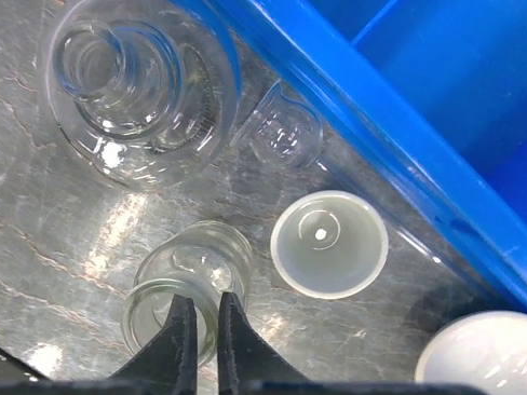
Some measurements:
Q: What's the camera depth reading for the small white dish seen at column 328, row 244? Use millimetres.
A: about 201 millimeters
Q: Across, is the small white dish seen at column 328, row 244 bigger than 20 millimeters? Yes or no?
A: yes
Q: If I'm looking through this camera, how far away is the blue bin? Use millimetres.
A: about 180 millimeters
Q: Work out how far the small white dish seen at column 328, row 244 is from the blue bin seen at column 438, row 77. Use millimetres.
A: about 86 millimeters
